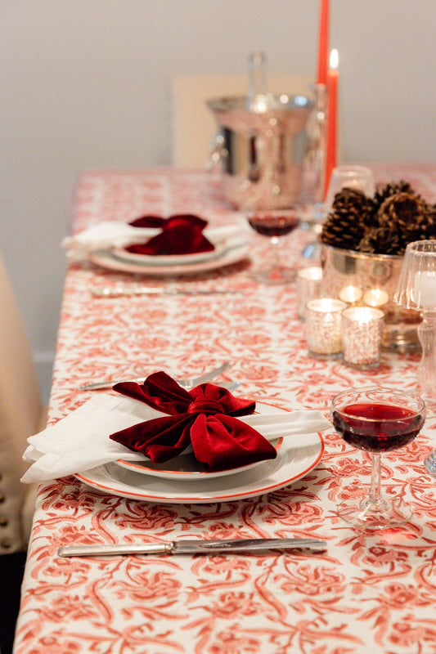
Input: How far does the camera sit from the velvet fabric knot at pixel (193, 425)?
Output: Approximately 142.0 cm.
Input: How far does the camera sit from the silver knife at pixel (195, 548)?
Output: Approximately 130.8 cm.
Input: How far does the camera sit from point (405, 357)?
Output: Approximately 182.2 cm.
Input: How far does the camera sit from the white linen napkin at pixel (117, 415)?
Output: Approximately 153.2 cm.
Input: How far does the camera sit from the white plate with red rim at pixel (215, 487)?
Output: Approximately 139.9 cm.
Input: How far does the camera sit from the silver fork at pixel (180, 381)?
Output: Approximately 172.2 cm.
